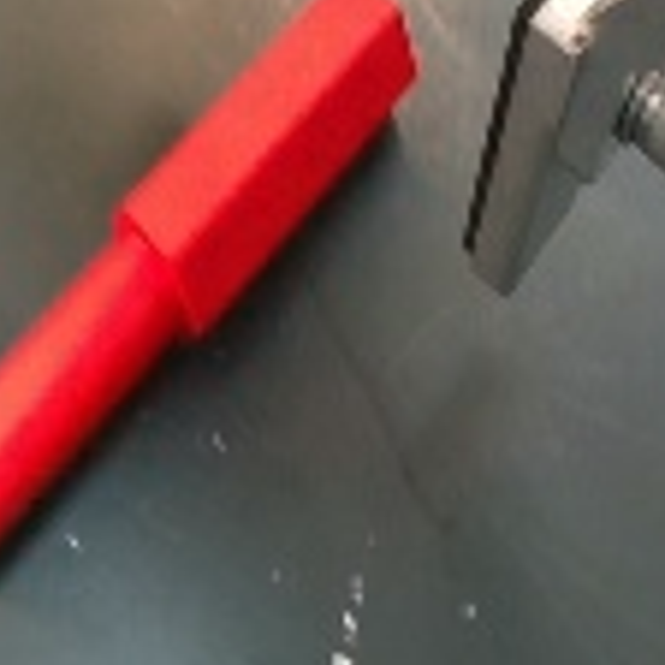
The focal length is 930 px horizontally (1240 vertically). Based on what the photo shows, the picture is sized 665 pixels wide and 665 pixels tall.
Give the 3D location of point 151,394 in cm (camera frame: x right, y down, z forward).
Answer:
(-3.1, 0.8, 15.5)

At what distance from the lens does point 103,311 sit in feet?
0.46

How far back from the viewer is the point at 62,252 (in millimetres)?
164

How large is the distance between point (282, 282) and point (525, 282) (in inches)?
1.67

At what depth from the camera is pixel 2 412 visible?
13.4 cm

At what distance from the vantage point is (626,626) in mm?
145

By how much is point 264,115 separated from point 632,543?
76 mm

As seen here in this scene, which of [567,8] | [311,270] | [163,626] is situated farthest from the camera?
[311,270]

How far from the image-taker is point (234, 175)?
5.76 inches

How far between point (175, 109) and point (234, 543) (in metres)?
0.07

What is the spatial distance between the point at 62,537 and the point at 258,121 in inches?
2.32

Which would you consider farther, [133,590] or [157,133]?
[157,133]

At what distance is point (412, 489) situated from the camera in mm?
151

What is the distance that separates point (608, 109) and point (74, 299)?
8.1 cm

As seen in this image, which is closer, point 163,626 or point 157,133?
point 163,626

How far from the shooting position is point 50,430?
5.39 inches

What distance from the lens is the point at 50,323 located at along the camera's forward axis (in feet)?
0.46

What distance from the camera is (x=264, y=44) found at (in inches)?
7.18

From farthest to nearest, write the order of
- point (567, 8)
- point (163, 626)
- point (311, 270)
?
point (311, 270)
point (163, 626)
point (567, 8)

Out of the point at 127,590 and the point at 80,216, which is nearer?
the point at 127,590

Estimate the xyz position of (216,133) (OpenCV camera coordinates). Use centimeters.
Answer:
(-1.9, -2.5, 14.9)

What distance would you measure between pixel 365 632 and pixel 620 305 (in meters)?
0.06

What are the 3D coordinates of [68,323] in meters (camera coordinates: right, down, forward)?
(-0.041, -0.001, 0.140)
